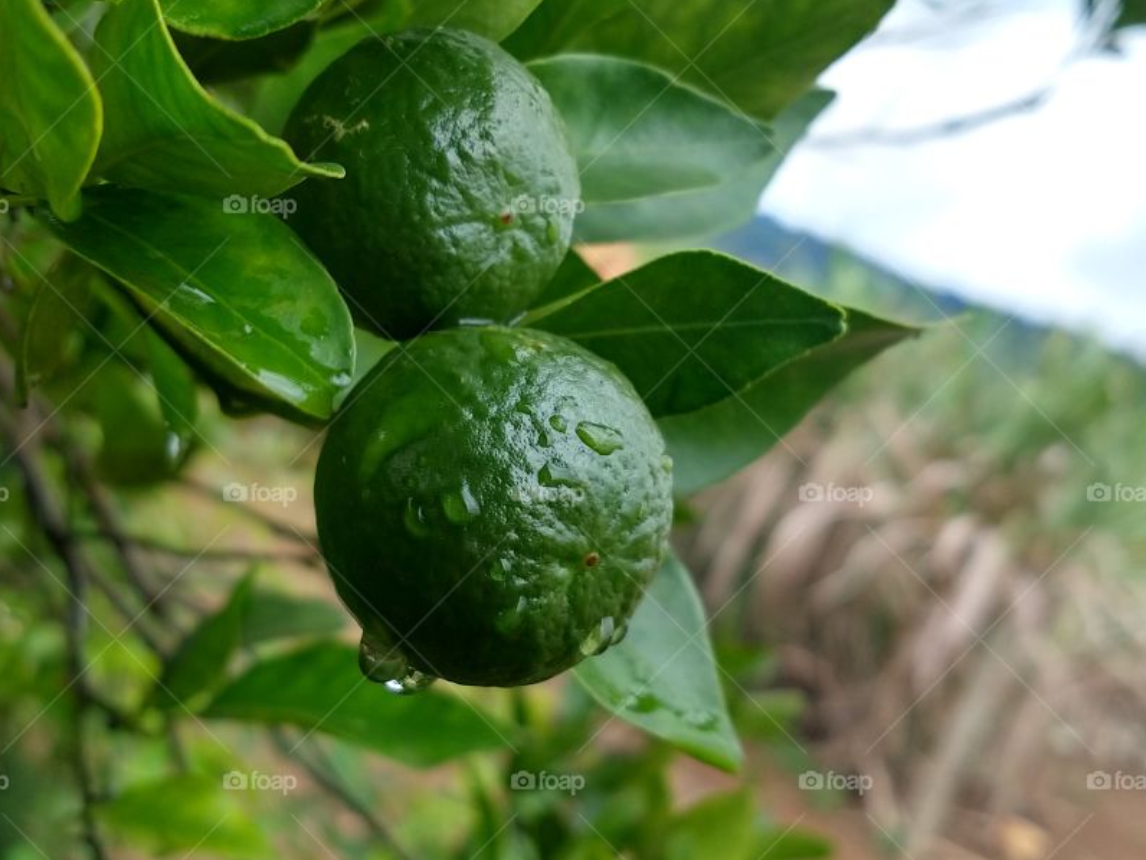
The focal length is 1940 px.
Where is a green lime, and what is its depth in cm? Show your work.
Pixel: (491, 507)
Edge pixels: (402, 687), (576, 345)
Size in the image = √((576 − 402)² + (687 − 345)²) = 384 px
Physical size ≈ 5.3 cm
Depth = focal length × physical size / size in the image = 1940 × 5.3 / 384 = 26.8 cm
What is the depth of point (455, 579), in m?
0.26
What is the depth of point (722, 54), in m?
0.35
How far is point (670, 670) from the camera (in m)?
0.30
